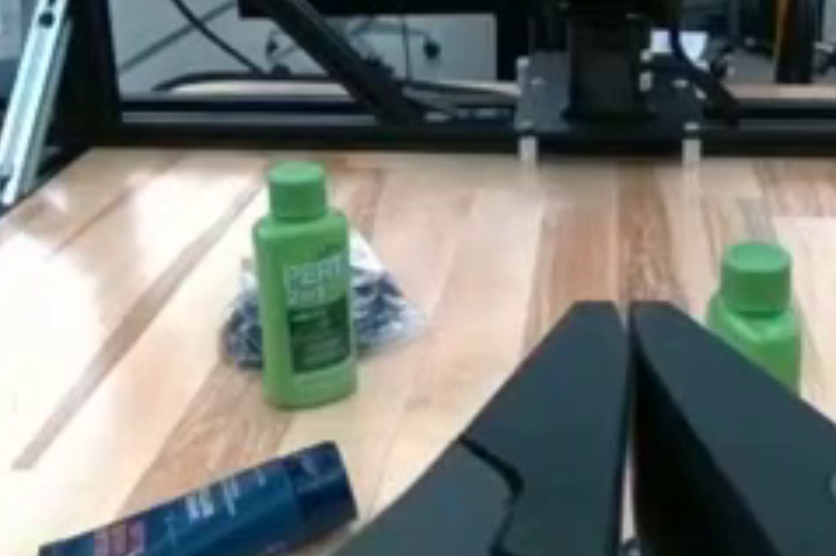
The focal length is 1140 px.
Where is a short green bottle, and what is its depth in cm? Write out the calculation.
Location: (299, 239)
Edge pixels: (296, 161), (311, 402)
Size in pixels = sqrt((311 - 296)^2 + (402 - 161)^2) = 241 px
Real size: about 10.1 cm
Distance from the camera = focal length * real size / size in pixels = 1140 * 10.1 / 241 = 47.8 cm
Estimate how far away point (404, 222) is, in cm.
66.3
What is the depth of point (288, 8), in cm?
76.3
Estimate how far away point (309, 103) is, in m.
0.831
